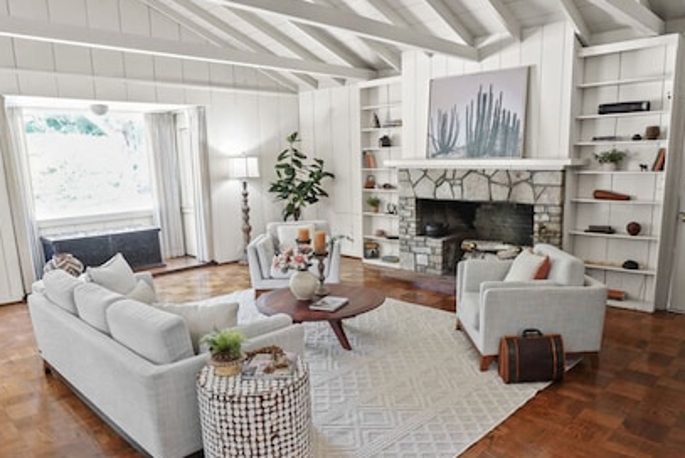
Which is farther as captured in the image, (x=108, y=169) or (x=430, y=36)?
(x=108, y=169)

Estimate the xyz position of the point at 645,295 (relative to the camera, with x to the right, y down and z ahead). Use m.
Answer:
(3.07, 0.67, 4.87)

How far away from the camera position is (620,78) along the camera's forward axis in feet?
16.1

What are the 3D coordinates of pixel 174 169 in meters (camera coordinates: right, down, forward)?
(-2.57, -0.90, 8.20)

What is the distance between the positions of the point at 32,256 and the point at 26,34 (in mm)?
3175

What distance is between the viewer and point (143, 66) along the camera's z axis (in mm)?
6863

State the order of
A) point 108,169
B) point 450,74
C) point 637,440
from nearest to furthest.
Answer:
point 637,440 < point 450,74 < point 108,169

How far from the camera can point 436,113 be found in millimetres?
6074

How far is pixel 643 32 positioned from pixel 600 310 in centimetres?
277

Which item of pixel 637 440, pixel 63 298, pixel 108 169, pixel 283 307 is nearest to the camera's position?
pixel 637 440

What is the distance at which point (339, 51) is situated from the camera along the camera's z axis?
6.94 m

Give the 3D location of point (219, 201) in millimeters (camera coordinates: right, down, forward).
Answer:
(-1810, -396, 7852)

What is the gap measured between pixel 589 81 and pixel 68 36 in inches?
193

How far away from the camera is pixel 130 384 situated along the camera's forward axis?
98.8 inches

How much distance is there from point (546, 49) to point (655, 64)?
1024 mm

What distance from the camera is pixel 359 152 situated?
7.51 metres

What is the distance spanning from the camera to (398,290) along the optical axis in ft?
19.3

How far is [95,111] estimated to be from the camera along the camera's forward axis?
6933 millimetres

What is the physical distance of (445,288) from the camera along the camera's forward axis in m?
5.82

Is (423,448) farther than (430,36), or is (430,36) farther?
(430,36)

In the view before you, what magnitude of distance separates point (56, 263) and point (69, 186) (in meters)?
3.88

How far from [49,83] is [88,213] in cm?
206

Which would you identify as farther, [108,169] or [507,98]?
[108,169]
